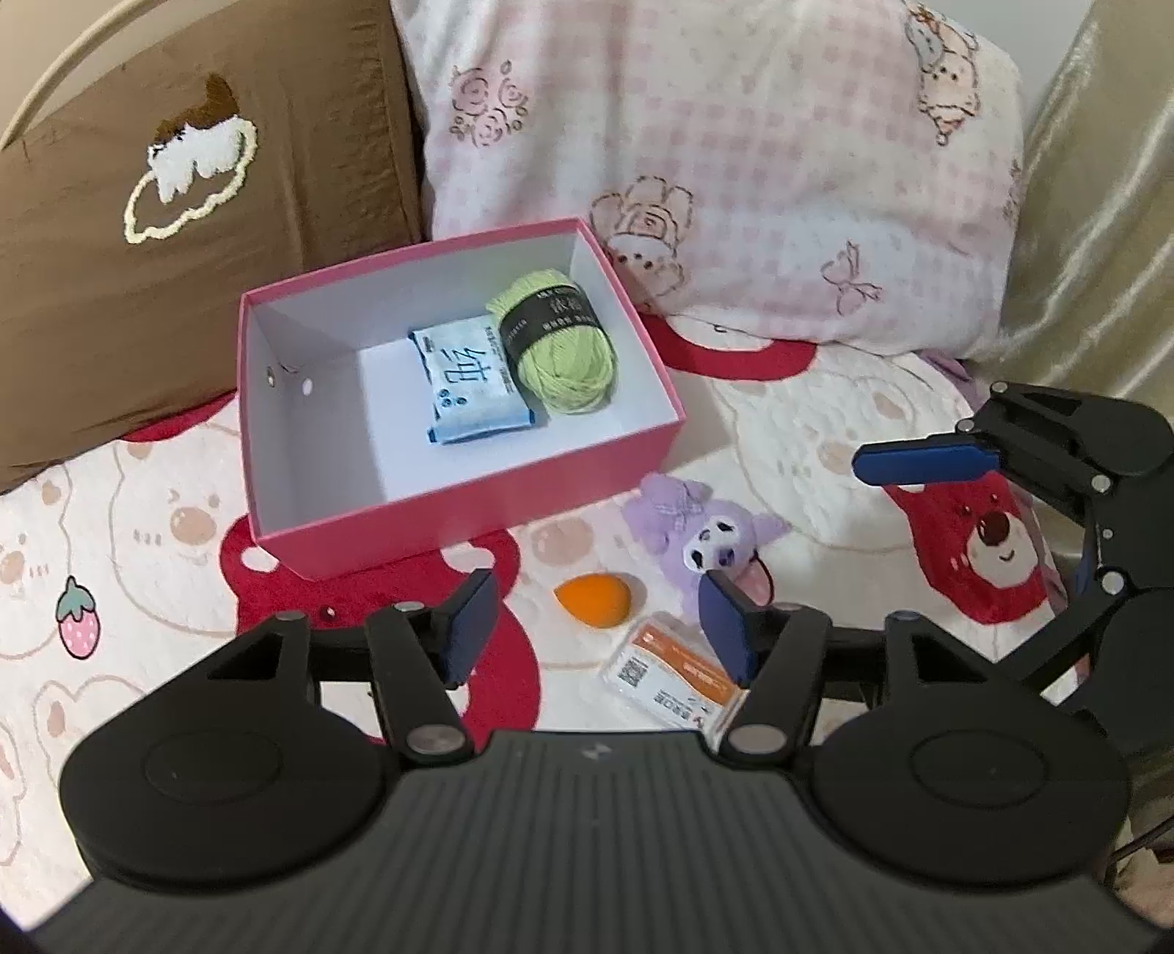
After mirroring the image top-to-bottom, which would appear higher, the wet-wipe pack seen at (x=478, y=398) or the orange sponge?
the orange sponge

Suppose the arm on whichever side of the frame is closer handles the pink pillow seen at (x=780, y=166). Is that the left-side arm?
no

